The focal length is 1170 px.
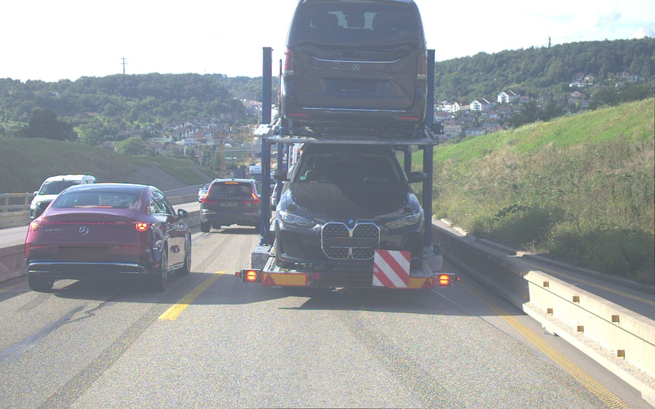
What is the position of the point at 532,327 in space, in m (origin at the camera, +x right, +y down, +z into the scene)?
(2.18, 1.33, 12.29)

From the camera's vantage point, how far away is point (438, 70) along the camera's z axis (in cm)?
1703

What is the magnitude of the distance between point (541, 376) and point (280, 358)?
2236mm

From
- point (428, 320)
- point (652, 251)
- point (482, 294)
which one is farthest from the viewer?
point (652, 251)

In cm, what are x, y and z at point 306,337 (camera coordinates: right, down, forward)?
(-19, 133, 1141)

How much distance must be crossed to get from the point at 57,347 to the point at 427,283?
186 inches

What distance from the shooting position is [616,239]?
19.9 m

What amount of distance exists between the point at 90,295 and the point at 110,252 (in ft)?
3.88

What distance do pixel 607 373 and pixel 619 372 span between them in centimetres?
41

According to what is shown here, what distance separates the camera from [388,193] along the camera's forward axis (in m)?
14.1

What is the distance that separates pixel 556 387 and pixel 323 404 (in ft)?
6.16

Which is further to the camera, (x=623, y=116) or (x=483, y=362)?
(x=623, y=116)

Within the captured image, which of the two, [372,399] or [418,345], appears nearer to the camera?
[372,399]

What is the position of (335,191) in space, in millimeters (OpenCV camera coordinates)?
(139, -114, 15809)

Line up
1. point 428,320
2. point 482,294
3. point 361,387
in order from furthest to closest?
point 482,294 > point 428,320 > point 361,387

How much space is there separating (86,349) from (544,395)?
437cm

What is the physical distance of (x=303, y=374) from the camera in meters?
9.23

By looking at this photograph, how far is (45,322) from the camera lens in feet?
40.9

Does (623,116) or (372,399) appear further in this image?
(623,116)

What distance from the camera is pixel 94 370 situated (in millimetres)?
9368

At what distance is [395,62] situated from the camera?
14130mm

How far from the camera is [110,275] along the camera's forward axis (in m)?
14.5

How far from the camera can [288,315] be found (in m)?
13.4
